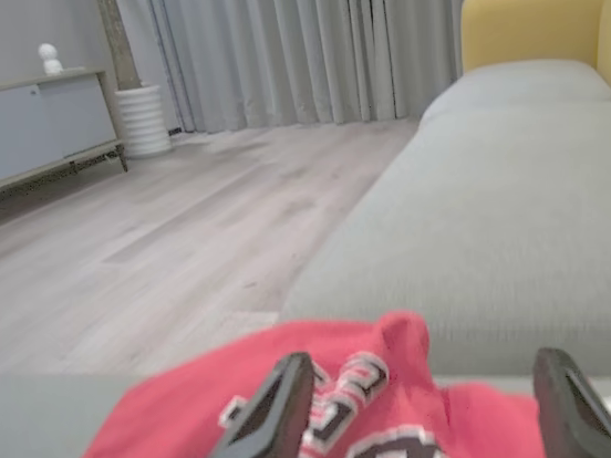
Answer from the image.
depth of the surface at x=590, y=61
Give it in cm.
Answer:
228.4 cm.
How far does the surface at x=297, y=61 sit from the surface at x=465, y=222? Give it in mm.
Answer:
3267 mm.
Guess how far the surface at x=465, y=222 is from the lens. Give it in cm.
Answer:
59.5 cm.
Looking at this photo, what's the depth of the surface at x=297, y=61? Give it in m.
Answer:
3.693 m.
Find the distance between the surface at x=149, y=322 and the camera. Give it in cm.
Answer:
134.4 cm.
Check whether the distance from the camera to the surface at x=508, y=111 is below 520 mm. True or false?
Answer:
False.
